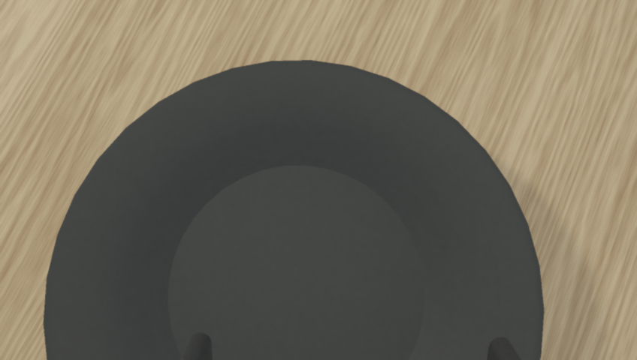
The camera sees the plate at 294,229 at a depth of 7.3 in.
The estimated distance from pixel 403,140 to the plate at 294,229 is 2.2 in.
The direct distance between pixel 559,181 and pixel 89,187 works out to 7.4 in.
From the lens, pixel 206,28 is about 8.1 in away.
The range from the camera to pixel 38,278 is 7.3 in.
